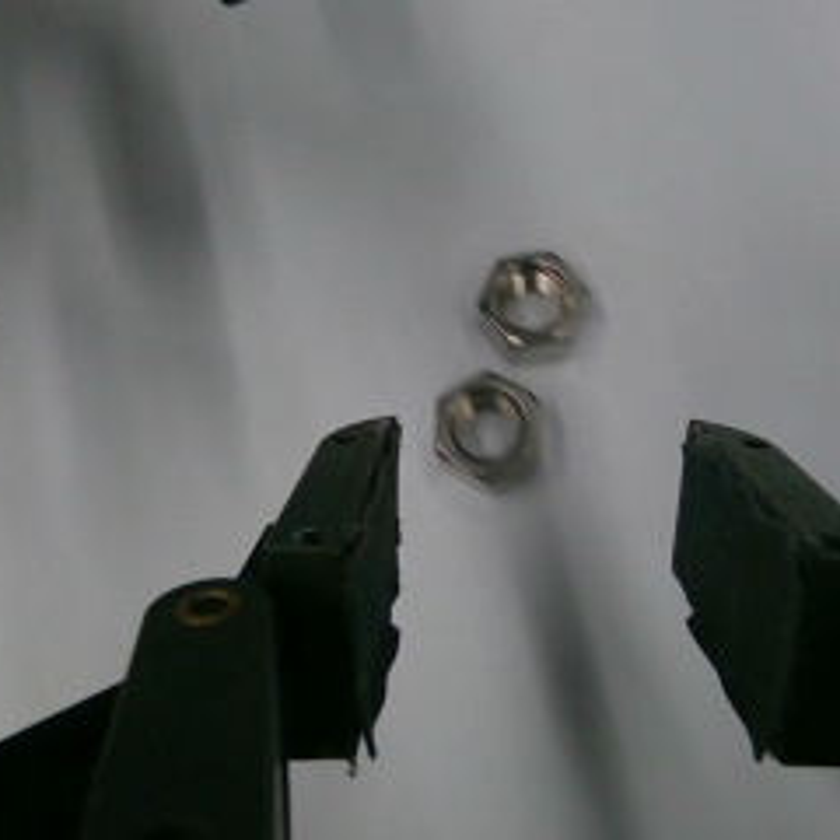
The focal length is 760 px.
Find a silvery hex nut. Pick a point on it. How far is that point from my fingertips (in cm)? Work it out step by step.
Where the fingertips would meet: at (524, 464), depth ≈ 11.2 cm
Silvery hex nut: at (488, 393), depth ≈ 16.6 cm
Ahead = object depth - fingertip depth = 16.6 - 11.2 = 5.4 cm
Right of the fingertips ≈ -0.4 cm
Down from the fingertips ≈ -1.2 cm
Total distance = sqrt(ahead^2 + right^2 + down^2) = sqrt(5.4^2 + (-0.4)^2 + (-1.2)^2) = 5.5 cm
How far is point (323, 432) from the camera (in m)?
0.170
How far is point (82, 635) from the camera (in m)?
0.163
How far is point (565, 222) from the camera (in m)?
0.179
